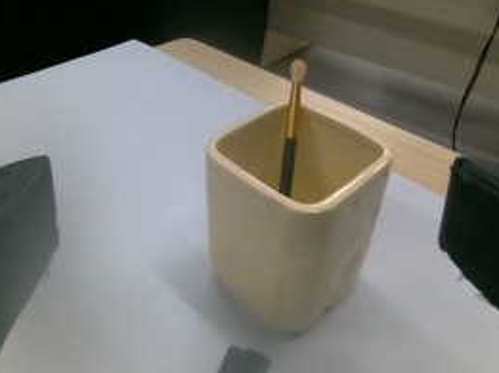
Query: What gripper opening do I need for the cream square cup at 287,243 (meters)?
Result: about 0.097 m
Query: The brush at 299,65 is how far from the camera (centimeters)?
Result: about 25.8 cm
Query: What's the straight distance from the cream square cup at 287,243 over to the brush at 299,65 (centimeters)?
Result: about 11.3 cm
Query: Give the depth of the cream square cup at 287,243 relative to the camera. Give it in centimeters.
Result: about 20.3 cm
